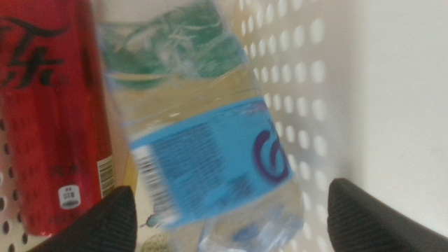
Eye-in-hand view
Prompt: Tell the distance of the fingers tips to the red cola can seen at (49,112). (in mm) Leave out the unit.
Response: 111

